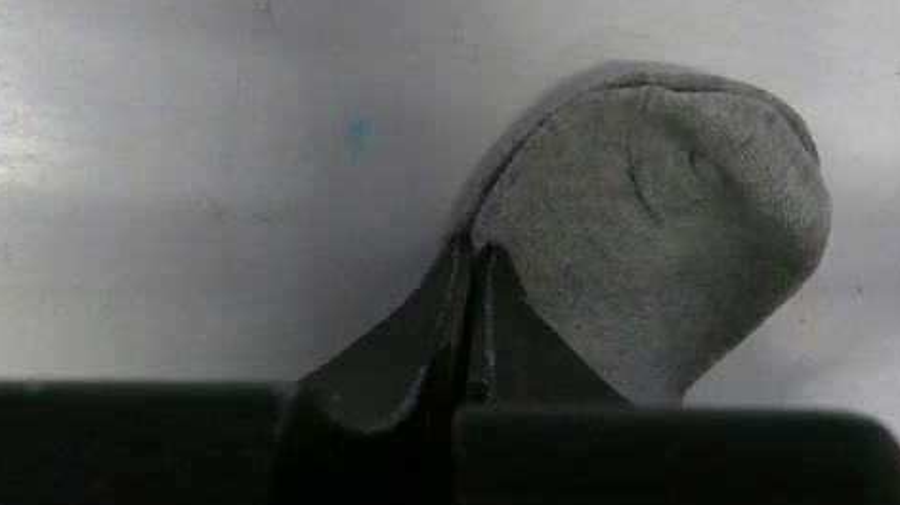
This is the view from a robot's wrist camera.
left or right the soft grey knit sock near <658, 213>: right
